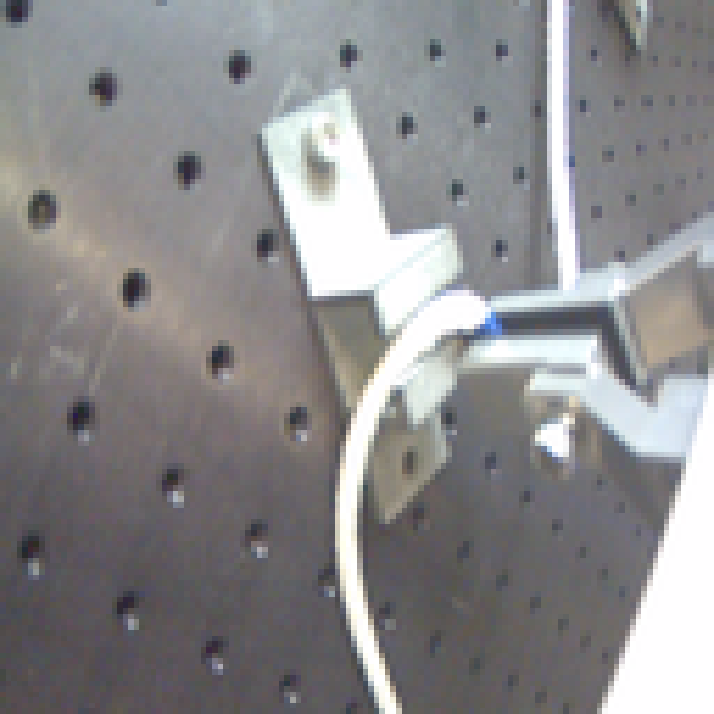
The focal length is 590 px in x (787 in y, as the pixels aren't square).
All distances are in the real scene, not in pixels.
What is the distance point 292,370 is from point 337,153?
4.3 cm

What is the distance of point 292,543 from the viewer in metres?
0.149

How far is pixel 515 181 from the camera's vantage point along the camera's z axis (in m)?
0.201

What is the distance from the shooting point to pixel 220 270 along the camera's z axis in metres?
0.135

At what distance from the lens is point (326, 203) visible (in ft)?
0.488

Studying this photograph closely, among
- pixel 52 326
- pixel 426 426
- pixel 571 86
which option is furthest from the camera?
pixel 571 86

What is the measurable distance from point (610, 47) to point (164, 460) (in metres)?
0.240

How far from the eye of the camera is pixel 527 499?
0.212m

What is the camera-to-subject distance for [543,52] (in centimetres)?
21.2

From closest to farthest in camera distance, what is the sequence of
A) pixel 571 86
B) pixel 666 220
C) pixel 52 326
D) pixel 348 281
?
pixel 52 326 → pixel 348 281 → pixel 571 86 → pixel 666 220

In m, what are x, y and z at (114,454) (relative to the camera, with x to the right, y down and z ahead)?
(-0.054, 0.015, 0.121)

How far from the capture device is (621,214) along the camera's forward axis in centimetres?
25.1

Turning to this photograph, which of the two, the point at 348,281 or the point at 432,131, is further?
the point at 432,131

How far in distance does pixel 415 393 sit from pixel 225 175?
5.9cm

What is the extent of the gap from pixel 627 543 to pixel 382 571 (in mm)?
156

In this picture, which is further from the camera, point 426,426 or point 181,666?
point 426,426

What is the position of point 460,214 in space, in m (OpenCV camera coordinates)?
(0.031, -0.035, 0.183)

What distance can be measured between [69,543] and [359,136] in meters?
0.108

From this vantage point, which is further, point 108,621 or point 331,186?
point 331,186

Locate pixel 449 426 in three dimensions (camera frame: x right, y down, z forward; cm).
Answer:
(2.8, 1.6, 18.6)

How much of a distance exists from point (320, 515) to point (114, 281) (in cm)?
7.0

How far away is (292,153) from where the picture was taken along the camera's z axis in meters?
0.142

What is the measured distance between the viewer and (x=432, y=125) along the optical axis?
0.577 ft
